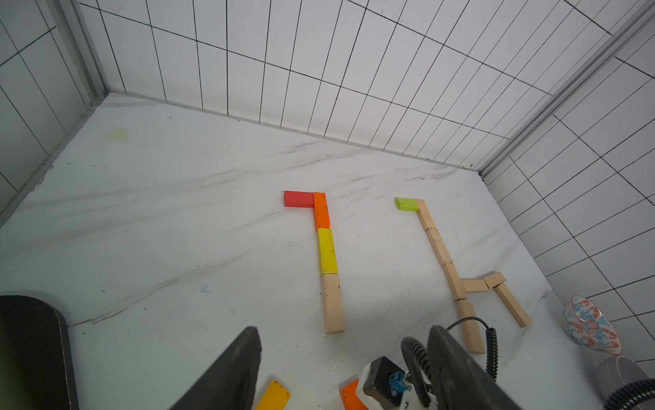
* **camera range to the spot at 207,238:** 0.38 m
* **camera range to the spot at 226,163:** 0.48 m
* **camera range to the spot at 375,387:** 0.22 m
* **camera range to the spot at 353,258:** 0.46 m
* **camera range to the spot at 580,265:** 0.64 m
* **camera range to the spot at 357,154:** 0.67 m
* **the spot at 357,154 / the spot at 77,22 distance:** 0.61 m
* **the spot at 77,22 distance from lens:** 0.41 m
